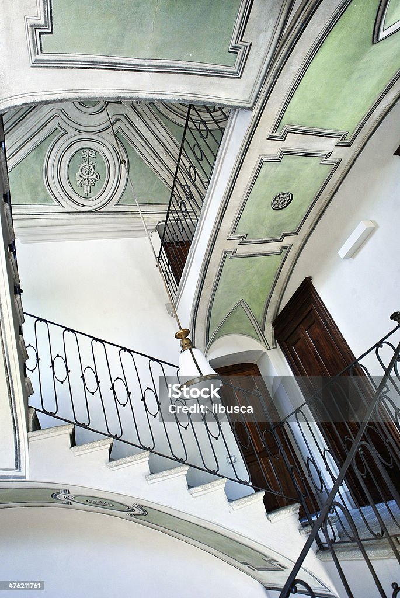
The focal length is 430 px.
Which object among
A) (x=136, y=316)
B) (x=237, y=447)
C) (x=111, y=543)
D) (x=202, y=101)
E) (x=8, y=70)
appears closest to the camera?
(x=8, y=70)

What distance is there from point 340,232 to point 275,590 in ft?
11.7

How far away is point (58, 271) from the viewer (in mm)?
6000

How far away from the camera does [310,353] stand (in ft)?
16.5

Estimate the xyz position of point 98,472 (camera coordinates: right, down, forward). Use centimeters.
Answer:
(-81, 140, 347)

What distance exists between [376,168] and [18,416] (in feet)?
12.5

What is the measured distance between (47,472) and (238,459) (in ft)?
7.11

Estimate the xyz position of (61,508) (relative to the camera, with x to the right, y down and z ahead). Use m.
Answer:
(-1.30, 1.97, 4.06)

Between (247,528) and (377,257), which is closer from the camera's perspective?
(247,528)

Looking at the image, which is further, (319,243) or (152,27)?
(319,243)

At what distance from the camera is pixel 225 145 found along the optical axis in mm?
3994

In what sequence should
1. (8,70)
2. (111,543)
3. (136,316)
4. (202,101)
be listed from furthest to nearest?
(136,316) > (111,543) > (202,101) > (8,70)

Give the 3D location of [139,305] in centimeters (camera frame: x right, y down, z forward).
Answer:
(-84, 9, 597)

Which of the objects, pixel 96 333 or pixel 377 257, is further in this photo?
pixel 96 333

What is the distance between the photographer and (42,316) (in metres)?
5.50

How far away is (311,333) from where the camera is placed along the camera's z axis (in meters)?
5.04

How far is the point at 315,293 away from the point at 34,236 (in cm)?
401

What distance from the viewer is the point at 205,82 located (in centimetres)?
320

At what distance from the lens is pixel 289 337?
5.44 meters

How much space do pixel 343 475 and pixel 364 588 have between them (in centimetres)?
153

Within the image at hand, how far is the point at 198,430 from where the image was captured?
4934 mm

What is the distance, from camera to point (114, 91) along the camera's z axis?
298cm

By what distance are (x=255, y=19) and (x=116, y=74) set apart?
41.1 inches
